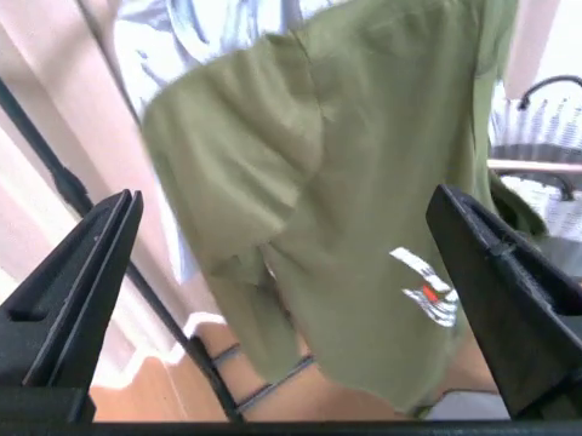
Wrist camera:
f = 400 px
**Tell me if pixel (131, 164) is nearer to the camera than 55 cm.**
No.

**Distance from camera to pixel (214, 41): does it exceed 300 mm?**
Yes.

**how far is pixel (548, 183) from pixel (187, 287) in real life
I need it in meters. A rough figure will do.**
0.99

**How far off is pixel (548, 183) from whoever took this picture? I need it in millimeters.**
925

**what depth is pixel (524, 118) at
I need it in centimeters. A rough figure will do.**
116

